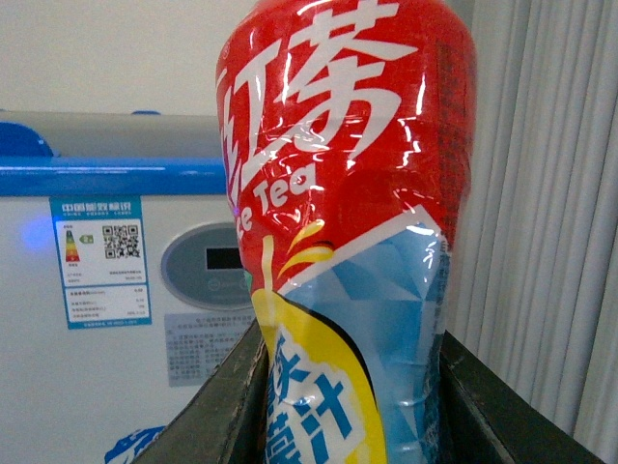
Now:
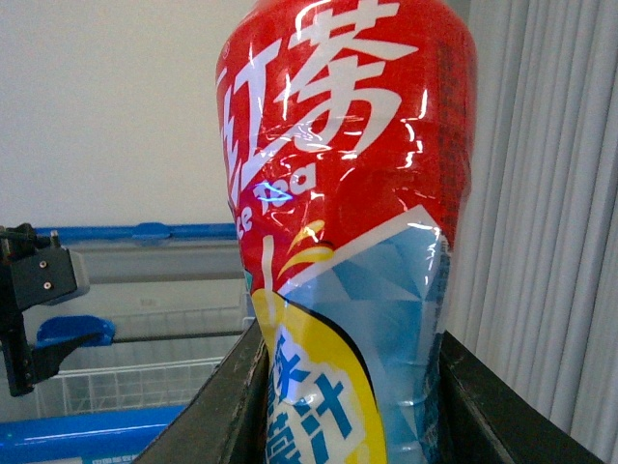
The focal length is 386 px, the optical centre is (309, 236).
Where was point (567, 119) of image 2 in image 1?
[570, 121]
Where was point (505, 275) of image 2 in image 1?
[507, 278]
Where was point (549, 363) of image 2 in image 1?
[552, 368]
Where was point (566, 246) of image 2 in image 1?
[569, 250]
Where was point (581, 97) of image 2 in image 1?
[585, 98]
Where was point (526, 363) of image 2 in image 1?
[529, 368]
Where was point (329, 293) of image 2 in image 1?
moved
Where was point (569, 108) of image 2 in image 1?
[572, 110]
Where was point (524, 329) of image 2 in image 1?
[527, 332]
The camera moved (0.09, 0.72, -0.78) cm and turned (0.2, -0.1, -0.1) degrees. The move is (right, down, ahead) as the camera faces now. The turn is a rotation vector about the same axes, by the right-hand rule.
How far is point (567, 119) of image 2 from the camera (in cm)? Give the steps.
Match in image 1: (570, 121)
Lens distortion: small
With the camera's turn undone = (570, 121) rotated by (-0.2, 0.1, 0.1) degrees = (571, 123)
Parallax in x = 571 - 567 = 4 px, too small to triangulate
Depth by eye: about 51.7 cm
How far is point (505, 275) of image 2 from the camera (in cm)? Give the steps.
Match in image 1: (507, 278)
Lens distortion: small
With the camera's turn undone = (507, 278) rotated by (-0.2, 0.1, 0.1) degrees = (508, 280)
Parallax in y = 280 - 275 = 5 px, too small to triangulate
Depth by eye: about 65.3 cm
